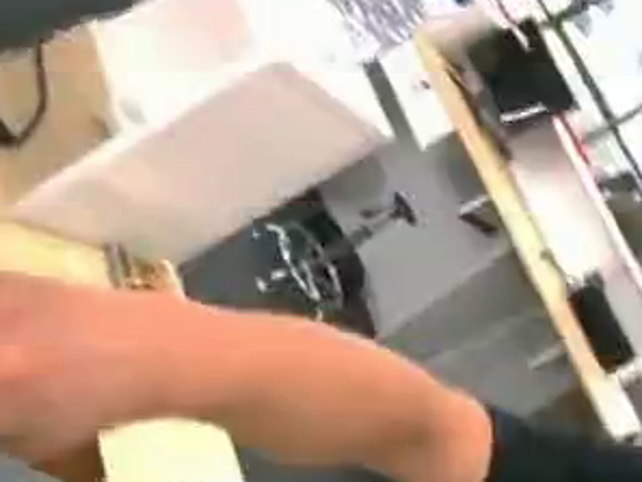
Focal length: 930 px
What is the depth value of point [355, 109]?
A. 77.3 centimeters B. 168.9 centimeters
A. 77.3 centimeters
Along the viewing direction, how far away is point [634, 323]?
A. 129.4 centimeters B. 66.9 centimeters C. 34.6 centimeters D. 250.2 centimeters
D. 250.2 centimeters
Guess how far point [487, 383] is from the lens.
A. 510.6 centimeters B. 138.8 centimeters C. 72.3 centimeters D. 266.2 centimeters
D. 266.2 centimeters
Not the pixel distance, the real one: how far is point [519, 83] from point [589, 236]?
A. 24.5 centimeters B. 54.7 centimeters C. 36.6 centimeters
B. 54.7 centimeters
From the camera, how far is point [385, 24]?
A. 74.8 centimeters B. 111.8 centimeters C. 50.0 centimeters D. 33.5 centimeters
A. 74.8 centimeters
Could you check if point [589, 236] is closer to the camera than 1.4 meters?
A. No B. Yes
A. No
